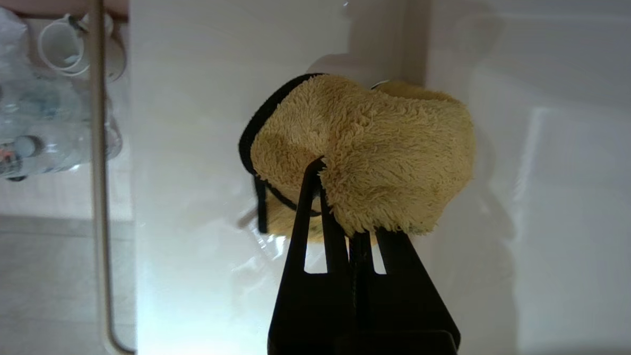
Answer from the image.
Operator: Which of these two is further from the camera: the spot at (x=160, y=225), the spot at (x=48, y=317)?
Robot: spot at (x=48, y=317)
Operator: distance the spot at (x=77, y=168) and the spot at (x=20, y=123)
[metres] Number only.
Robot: 0.225
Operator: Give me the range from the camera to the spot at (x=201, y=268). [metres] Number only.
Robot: 0.302
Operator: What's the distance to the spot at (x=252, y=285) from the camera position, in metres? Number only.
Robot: 0.302
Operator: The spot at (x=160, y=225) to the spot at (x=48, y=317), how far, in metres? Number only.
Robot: 1.318
